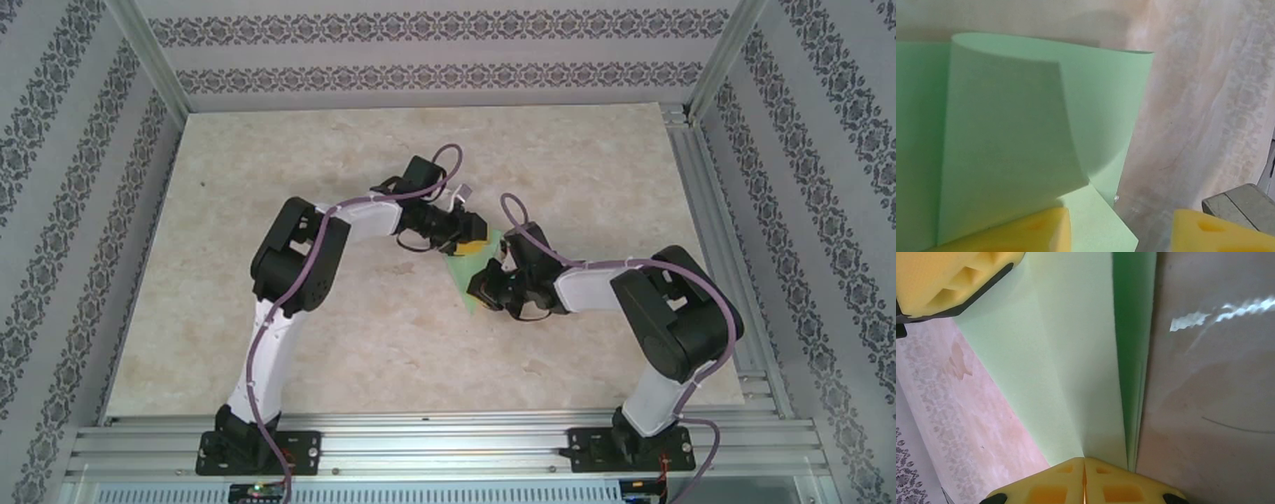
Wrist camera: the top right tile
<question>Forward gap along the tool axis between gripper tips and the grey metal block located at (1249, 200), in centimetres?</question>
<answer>2.7 centimetres.</answer>
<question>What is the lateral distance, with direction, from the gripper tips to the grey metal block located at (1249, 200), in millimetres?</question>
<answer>46 millimetres right.</answer>
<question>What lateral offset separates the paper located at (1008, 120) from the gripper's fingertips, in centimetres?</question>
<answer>Roughly 2.5 centimetres left for the paper located at (1008, 120).</answer>
